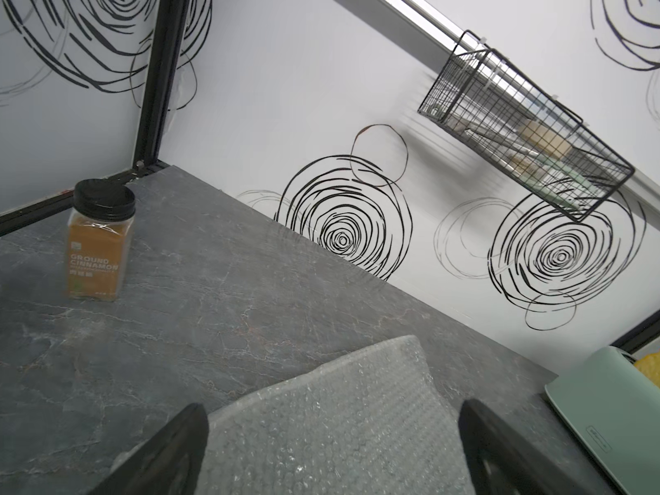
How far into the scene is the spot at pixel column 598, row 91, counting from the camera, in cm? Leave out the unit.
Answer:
48.5
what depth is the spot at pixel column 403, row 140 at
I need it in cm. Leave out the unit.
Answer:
52.8
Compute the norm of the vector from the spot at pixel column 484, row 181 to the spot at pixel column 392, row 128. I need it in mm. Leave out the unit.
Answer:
212
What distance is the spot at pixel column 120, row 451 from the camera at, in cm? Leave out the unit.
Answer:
19.8
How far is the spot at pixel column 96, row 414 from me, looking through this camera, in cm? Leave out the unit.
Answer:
20.6
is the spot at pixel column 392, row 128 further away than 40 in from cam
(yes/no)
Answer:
No.
